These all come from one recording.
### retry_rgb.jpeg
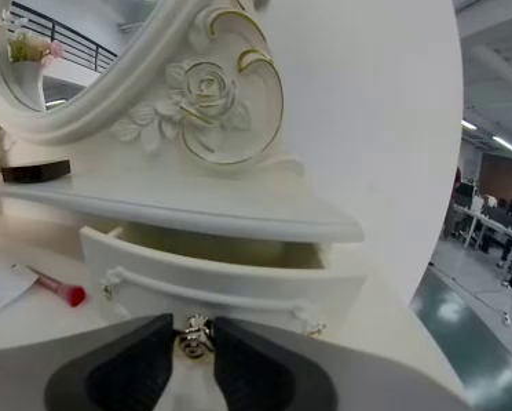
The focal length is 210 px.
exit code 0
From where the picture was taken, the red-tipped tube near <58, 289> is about 12 cm away.
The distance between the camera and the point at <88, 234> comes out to 10 cm.
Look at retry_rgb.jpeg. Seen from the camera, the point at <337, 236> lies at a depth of 13 cm.
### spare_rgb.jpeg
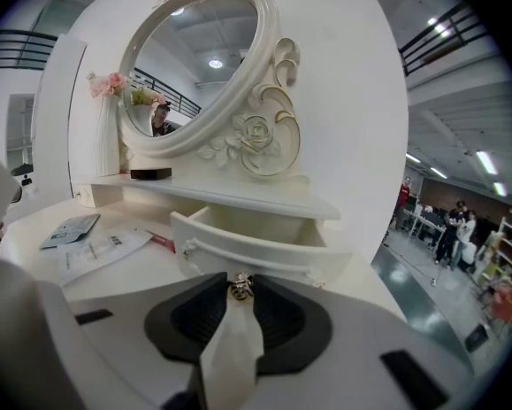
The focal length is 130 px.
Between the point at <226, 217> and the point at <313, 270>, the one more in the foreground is the point at <313, 270>.
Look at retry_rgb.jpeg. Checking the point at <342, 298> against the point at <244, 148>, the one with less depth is the point at <342, 298>.
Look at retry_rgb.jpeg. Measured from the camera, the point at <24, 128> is 19 cm away.
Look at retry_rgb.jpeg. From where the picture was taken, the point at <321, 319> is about 12 cm away.
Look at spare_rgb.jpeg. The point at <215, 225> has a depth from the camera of 18 cm.
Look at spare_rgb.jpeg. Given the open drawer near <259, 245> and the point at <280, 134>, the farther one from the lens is the point at <280, 134>.
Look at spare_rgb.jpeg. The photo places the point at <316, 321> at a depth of 5 cm.
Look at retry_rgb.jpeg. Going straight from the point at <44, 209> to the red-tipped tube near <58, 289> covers 22 cm.
